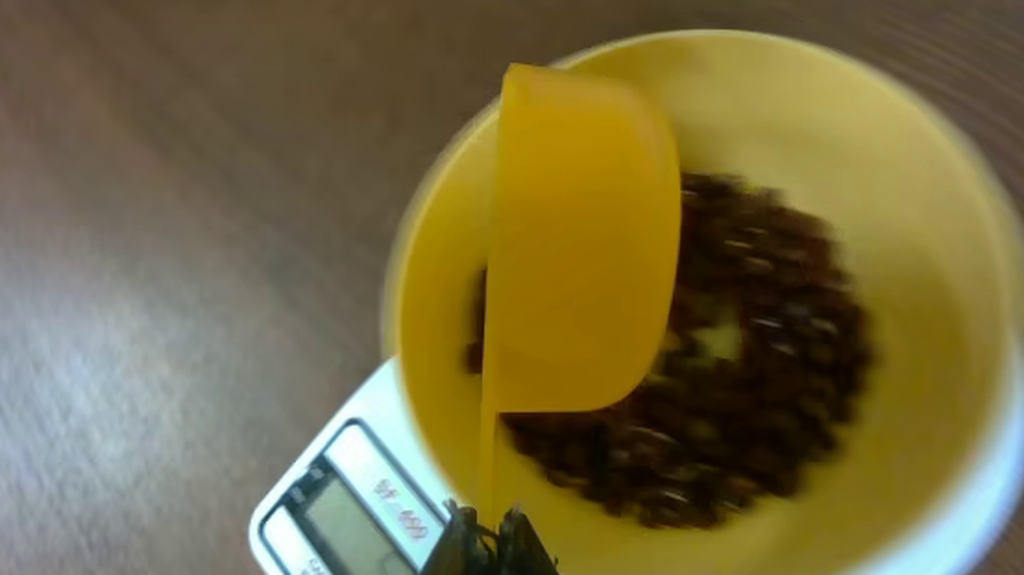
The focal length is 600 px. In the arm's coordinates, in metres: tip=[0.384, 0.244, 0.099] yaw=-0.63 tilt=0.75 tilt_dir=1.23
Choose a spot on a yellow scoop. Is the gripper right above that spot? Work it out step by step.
Yellow scoop: pixel (586, 176)
Going straight down, the gripper lands at: (552, 525)
Offset right in the image ≈ 0.017 m
Offset up in the image ≈ 0.060 m
Image right, in the arm's axes = (cos(yaw), sin(yaw)) = (cos(-0.63), sin(-0.63)) = (0.808, -0.589)
Image up, in the arm's axes = (-sin(yaw), cos(yaw)) = (0.589, 0.808)
Move = offset right × image right + offset up × image up = 0.017 × (0.808, -0.589) + 0.060 × (0.589, 0.808) = (0.049, 0.038) m
New position = tip + move = (0.384, 0.244) + (0.049, 0.038) = (0.433, 0.282) m
Length of the move = √(0.049² + 0.038²) = 0.062 m
Lined up (within 0.02 m)? 0.062 ≥ 0.02, so no
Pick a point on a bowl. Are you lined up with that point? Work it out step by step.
Bowl: pixel (792, 119)
Going straight down, the gripper lands at: (552, 525)
Offset right in the image ≈ 0.059 m
Offset up in the image ≈ 0.087 m
Image right, in the arm's axes = (cos(yaw), sin(yaw)) = (cos(-0.63), sin(-0.63)) = (0.808, -0.589)
Image up, in the arm's axes = (-sin(yaw), cos(yaw)) = (0.589, 0.808)
Move = offset right × image right + offset up × image up = 0.059 × (0.808, -0.589) + 0.087 × (0.589, 0.808) = (0.099, 0.036) m
New position = tip + move = (0.384, 0.244) + (0.099, 0.036) = (0.483, 0.280) m
Length of the move = √(0.099² + 0.036²) = 0.105 m
Lined up (within 0.02 m)? 0.105 ≥ 0.02, so no
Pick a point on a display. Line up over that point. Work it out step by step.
Display: pixel (377, 568)
Going straight down, the gripper lands at: (552, 525)
Offset right in the image ≈ -0.062 m
Offset up in the image ≈ -0.015 m
Image right, in the arm's axes = (cos(yaw), sin(yaw)) = (cos(-0.63), sin(-0.63)) = (0.808, -0.589)
Image up, in the arm's axes = (-sin(yaw), cos(yaw)) = (0.589, 0.808)
Move = offset right × image right + offset up × image up = -0.062 × (0.808, -0.589) + (-0.015) × (0.589, 0.808) = (-0.059, 0.024) m
New position = tip + move = (0.384, 0.244) + (-0.059, 0.024) = (0.325, 0.268) m
Length of the move = √((-0.059)² + 0.024²) = 0.064 m
Lined up already (within 0.02 m)? 0.064 ≥ 0.02, so no
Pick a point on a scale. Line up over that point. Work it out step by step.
Scale: pixel (348, 518)
Going straight down, the gripper lands at: (552, 525)
Offset right in the image ≈ -0.072 m
Offset up in the image ≈ -0.001 m
Image right, in the arm's axes = (cos(yaw), sin(yaw)) = (cos(-0.63), sin(-0.63)) = (0.808, -0.589)
Image up, in the arm's axes = (-sin(yaw), cos(yaw)) = (0.589, 0.808)
Move = offset right × image right + offset up × image up = -0.072 × (0.808, -0.589) + (-0.001) × (0.589, 0.808) = (-0.059, 0.042) m
New position = tip + move = (0.384, 0.244) + (-0.059, 0.042) = (0.325, 0.286) m
Length of the move = √((-0.059)² + 0.042²) = 0.072 m
Lined up already (within 0.02 m)? 0.072 ≥ 0.02, so no
